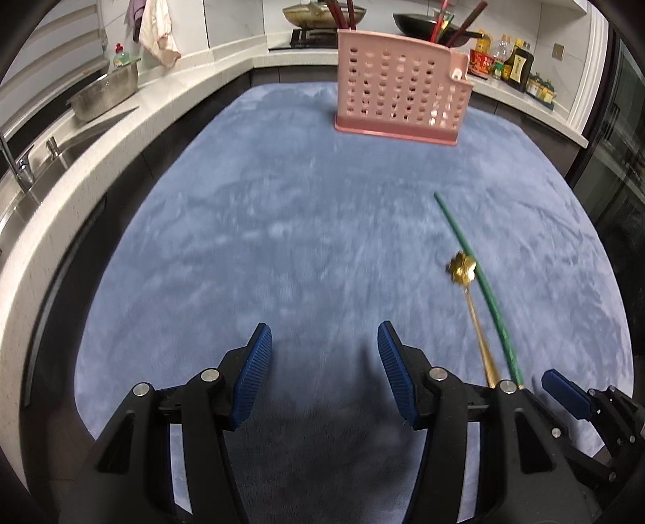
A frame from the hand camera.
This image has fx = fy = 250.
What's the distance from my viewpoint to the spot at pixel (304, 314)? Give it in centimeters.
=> around 16.8 cm
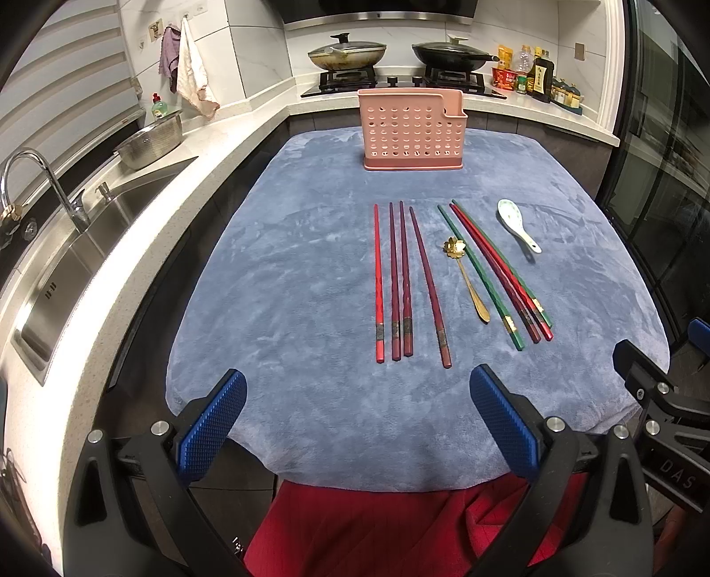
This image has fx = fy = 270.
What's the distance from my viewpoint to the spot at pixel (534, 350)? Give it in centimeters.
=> around 23.0 cm
